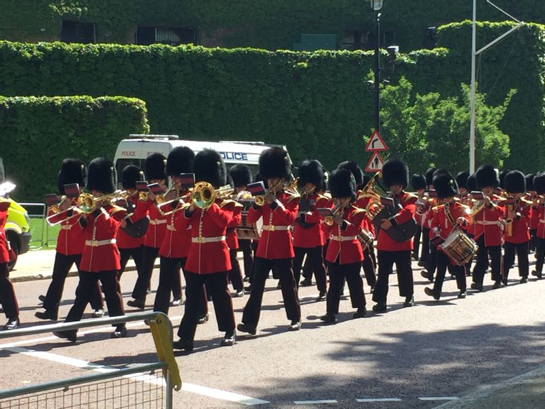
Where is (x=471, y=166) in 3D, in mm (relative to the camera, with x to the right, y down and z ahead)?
(6319, -1203, 31578)

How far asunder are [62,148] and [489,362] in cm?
1901

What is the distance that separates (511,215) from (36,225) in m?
10.1

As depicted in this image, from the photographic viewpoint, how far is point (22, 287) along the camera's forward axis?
1464cm

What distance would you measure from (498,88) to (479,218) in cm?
2386

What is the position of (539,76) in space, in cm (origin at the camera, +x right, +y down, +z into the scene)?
(1020, -490, 3784)

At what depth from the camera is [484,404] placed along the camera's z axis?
6699 millimetres

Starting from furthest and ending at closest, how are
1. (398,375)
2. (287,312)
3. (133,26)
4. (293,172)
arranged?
(133,26), (293,172), (287,312), (398,375)

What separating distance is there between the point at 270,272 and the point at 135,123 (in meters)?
10.1

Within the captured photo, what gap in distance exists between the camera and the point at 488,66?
37438mm

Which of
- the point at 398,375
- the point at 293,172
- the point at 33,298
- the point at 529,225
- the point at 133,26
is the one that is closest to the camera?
the point at 398,375

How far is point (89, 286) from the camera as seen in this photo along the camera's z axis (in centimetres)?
992

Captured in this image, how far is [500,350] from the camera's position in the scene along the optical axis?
9188 millimetres

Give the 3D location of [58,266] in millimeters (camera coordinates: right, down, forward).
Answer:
(-2397, 700, 11141)

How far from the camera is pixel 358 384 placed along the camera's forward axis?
304 inches

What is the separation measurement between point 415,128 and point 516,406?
82.2 feet

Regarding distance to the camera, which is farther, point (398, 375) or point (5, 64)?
point (5, 64)

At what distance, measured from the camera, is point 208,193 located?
30.0ft

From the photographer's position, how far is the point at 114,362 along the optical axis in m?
8.52

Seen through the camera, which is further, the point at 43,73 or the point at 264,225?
the point at 43,73

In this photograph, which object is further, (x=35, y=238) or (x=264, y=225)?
(x=35, y=238)

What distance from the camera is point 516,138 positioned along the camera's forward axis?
37.7 m

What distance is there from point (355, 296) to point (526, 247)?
17.2 ft
